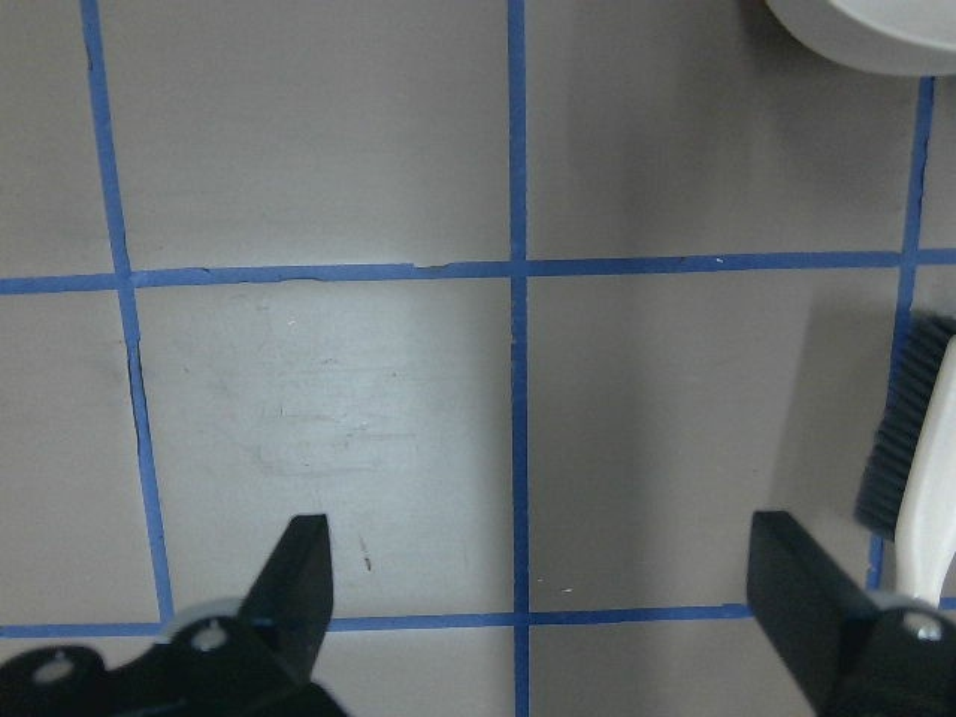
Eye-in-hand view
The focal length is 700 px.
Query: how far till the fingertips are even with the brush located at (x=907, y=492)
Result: 0.244 m
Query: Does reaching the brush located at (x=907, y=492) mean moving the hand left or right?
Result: right
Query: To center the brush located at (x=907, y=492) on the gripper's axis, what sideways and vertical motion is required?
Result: right: 0.230 m, down: 0.092 m
